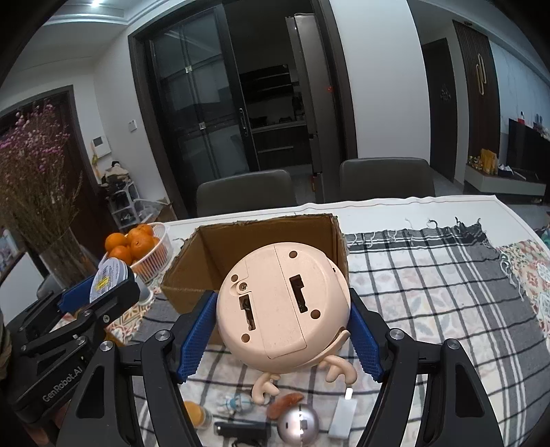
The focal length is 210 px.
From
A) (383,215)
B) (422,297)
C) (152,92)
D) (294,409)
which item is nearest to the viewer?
(294,409)

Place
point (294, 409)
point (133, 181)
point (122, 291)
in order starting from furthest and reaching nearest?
1. point (133, 181)
2. point (294, 409)
3. point (122, 291)

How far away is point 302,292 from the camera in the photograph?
9.0cm

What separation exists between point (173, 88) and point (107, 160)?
0.921m

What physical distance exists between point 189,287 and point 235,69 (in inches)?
58.03

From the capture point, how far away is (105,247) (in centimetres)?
50.7

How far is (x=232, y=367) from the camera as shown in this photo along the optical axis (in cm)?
27.9

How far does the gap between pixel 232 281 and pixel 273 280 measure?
0.077 ft

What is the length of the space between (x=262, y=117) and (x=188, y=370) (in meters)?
3.734

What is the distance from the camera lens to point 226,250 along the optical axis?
14.47 inches

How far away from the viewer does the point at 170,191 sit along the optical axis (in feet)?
5.428

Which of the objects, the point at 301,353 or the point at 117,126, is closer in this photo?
the point at 301,353

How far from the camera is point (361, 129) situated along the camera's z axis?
118.5 cm

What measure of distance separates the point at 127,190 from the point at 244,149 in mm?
1071

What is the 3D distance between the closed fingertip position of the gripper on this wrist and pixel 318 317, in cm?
4.7

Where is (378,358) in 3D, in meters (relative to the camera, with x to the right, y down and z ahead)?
(0.037, 0.044, 0.062)

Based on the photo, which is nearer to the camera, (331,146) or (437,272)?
(437,272)

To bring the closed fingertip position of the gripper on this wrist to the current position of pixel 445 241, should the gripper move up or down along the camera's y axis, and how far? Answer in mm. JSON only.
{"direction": "up", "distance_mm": 26}

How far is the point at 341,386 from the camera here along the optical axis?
0.226 m

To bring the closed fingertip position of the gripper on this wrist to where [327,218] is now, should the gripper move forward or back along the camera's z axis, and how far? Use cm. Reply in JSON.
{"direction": "forward", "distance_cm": 18.0}

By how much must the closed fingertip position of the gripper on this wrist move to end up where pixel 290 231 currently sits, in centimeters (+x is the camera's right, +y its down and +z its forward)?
(1.9, -4.4, 20.1)

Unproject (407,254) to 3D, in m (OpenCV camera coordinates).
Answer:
(0.283, 0.039, 0.401)

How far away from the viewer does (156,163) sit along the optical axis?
147.9 centimetres

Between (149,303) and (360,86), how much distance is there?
150.8 centimetres

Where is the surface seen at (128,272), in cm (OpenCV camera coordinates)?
(-10.9, 2.6, 12.5)

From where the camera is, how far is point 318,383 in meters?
0.238

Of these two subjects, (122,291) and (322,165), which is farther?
(322,165)
